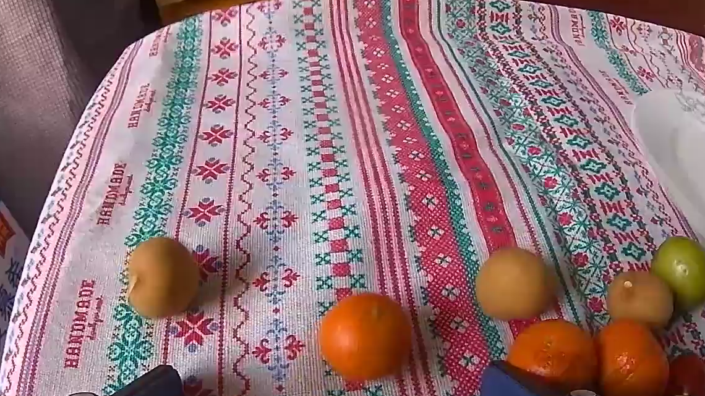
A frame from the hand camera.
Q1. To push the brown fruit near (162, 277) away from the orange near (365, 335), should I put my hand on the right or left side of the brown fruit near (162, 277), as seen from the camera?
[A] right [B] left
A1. [A]

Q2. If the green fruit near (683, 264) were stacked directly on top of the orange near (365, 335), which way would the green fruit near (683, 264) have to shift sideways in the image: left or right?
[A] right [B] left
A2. [B]

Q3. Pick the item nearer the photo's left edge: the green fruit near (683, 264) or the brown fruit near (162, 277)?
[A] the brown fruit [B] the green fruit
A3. [A]

